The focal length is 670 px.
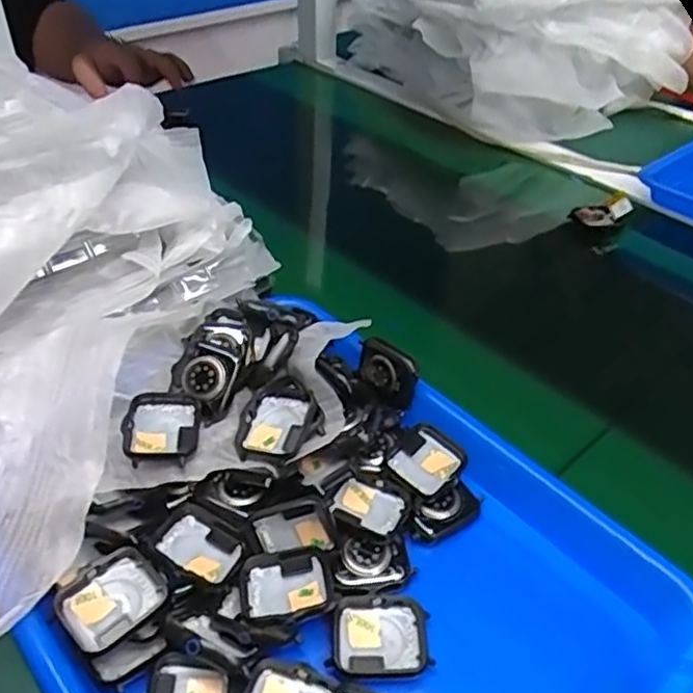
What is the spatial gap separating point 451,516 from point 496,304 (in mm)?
776

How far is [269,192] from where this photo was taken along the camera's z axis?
92.0 centimetres

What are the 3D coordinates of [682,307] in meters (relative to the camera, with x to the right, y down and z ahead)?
(0.503, -0.059, 0.997)

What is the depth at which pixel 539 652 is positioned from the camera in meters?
0.32

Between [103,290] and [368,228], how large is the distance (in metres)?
0.65

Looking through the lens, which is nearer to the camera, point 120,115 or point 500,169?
point 120,115

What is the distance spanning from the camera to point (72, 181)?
1.255 feet

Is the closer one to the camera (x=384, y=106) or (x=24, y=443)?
(x=24, y=443)

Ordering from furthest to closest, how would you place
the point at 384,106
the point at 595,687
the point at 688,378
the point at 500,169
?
the point at 688,378
the point at 384,106
the point at 500,169
the point at 595,687

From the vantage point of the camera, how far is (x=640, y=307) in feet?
3.41

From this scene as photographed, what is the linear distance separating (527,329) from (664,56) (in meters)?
0.46

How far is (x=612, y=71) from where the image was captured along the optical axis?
2.589 feet

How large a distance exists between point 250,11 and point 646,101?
34.92 inches

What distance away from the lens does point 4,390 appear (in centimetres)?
35.8

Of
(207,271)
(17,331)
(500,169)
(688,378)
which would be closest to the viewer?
(17,331)

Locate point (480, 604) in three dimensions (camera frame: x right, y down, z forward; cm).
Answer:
(6.8, 13.0, 34.0)

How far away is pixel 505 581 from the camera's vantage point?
34.8 centimetres

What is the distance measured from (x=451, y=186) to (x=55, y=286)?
0.54m

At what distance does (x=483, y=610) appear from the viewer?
33.7 centimetres

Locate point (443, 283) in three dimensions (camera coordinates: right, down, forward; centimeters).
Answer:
(15.5, -10.2, 106.9)

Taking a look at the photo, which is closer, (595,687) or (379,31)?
(595,687)

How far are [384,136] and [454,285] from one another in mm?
281

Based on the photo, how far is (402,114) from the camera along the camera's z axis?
0.87 m
